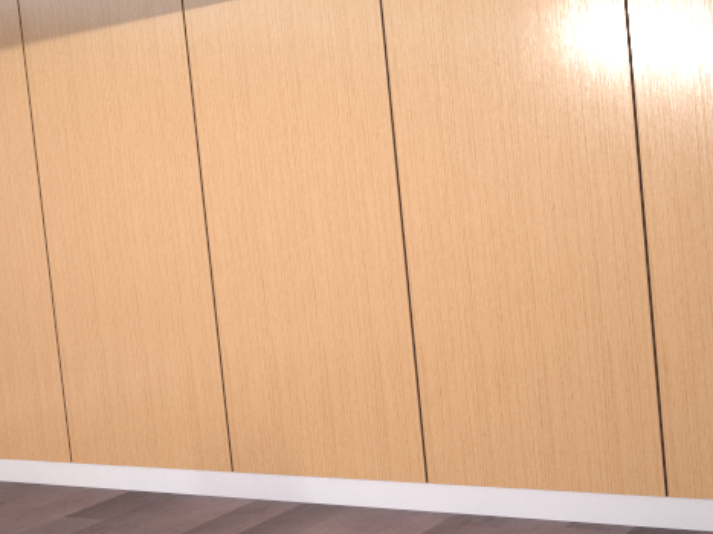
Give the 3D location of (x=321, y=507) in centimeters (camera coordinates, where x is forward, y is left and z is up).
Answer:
(631, 17, -112)

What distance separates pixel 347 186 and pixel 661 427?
67.6 inches

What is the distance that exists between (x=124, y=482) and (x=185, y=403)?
64 cm

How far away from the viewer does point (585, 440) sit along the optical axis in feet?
18.5

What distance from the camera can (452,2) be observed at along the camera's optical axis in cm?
570

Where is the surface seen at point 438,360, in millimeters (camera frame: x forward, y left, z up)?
(5944, -357, -410)

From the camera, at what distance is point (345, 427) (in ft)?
20.5

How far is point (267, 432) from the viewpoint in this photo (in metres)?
6.48

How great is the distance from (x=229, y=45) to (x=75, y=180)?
47.7 inches

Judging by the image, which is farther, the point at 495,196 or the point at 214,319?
the point at 214,319

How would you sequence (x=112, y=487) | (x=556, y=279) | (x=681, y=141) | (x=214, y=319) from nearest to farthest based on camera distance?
1. (x=681, y=141)
2. (x=556, y=279)
3. (x=214, y=319)
4. (x=112, y=487)

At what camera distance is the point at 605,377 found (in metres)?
5.55

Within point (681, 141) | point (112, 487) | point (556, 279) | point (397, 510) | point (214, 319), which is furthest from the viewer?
point (112, 487)

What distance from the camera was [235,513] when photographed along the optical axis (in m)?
6.34

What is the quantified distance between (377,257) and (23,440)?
2.54 meters

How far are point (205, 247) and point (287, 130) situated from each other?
0.75 metres

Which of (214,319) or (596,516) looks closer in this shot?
(596,516)

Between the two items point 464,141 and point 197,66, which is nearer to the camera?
point 464,141

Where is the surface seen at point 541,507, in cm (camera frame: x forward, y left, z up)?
(578, -78, -102)

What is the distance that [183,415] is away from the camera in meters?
6.74

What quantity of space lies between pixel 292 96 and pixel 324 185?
17.1 inches

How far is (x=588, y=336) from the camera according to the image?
219 inches

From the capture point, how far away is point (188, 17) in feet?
21.1
